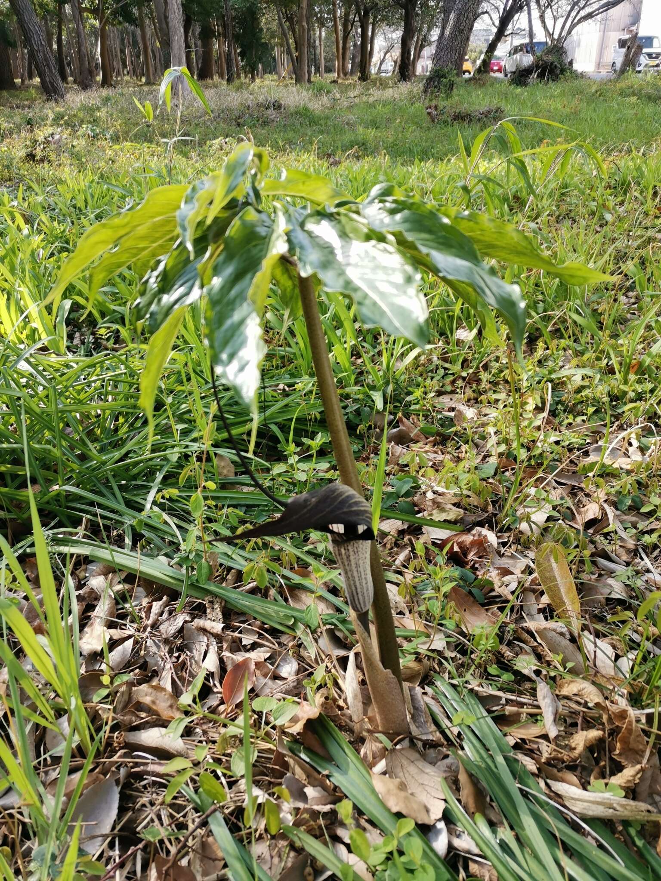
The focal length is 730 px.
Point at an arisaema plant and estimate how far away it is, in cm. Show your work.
Pixel: (305, 266)
Endpoints: (76, 253), (604, 279)
Size in the image = sqrt((604 - 76)**2 + (279 - 253)**2) = 529 px
True size ~ 39.9 cm
Distance from the camera = focal length * true size / size in the image = 730 * 39.9 / 529 = 55.1 cm
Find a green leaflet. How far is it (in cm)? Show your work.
Pixel: (242, 298)
Endpoints: (238, 396), (254, 208)
Size in the image = sqrt((254 - 238)**2 + (396 - 208)**2) = 189 px
True size ~ 13.2 cm
Distance from the camera = focal length * true size / size in the image = 730 * 13.2 / 189 = 51.0 cm
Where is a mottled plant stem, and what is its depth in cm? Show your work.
Pixel: (347, 471)
Endpoints: (301, 278), (400, 683)
Size in the image = sqrt((400 - 301)**2 + (683 - 278)**2) = 417 px
True size ~ 38.9 cm
Distance from the camera = focal length * true size / size in the image = 730 * 38.9 / 417 = 68.1 cm
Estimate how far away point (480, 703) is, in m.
0.908
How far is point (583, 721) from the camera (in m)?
0.881
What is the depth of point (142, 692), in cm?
93.7
